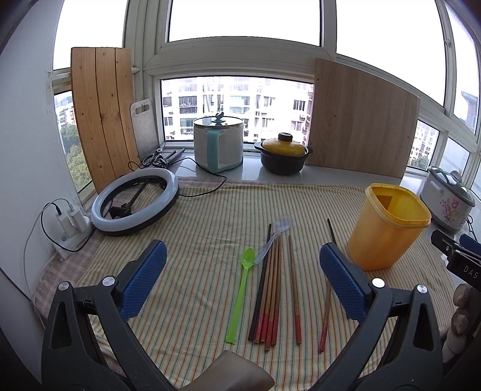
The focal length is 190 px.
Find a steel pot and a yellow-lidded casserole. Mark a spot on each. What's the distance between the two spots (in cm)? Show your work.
Steel pot: pixel (218, 143), depth ~ 50.7 cm
Yellow-lidded casserole: pixel (283, 151), depth ~ 55.5 cm
Offset across the image ~ 19.4 cm
Depth offset = 55.5 - 50.7 = 4.8 cm
Straight-line distance = sqrt(offset across the image**2 + depth offset**2) = sqrt(19.4**2 + 4.8**2) = 20.0 cm
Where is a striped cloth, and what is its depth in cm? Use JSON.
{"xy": [195, 235], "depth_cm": 35.4}
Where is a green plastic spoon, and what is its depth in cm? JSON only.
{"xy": [242, 289], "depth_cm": 25.9}
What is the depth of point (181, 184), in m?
0.510
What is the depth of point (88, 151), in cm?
35.5
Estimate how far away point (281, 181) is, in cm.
56.3
